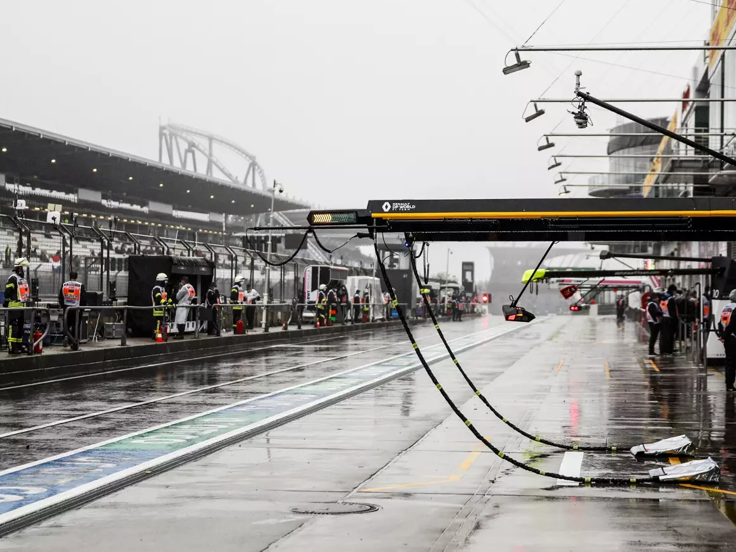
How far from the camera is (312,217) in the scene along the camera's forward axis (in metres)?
10.2

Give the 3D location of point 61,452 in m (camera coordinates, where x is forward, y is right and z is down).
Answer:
(11.24, -3.42, 1.97)

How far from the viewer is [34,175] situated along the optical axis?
79322mm

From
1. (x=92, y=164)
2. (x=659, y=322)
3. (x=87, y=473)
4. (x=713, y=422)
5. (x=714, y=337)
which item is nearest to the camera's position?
(x=87, y=473)

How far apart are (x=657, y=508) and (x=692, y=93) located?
4480 centimetres

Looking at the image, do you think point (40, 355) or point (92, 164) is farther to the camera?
point (92, 164)

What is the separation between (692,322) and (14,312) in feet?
68.2

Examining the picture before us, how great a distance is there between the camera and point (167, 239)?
34.3 metres

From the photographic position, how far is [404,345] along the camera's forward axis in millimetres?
35616

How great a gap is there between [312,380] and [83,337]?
8.17 meters

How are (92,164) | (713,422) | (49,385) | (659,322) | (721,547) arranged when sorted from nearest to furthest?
(721,547) < (713,422) < (49,385) < (659,322) < (92,164)

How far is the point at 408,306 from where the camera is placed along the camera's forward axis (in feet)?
212

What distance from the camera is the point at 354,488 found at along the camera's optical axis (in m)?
9.19

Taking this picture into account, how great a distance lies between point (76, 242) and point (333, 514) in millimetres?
22216

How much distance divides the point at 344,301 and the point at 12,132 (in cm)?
2772

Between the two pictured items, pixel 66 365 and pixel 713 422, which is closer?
pixel 713 422

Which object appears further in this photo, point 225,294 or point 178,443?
point 225,294

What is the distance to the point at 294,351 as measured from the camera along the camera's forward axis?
101ft

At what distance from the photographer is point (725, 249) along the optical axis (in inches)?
1361

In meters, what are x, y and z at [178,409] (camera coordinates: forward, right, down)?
(15.49, -2.91, 2.05)

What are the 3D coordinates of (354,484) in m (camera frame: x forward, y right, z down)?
(9.39, -0.13, 1.95)

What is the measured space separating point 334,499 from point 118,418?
6.54 meters

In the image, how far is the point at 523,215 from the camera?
10093mm
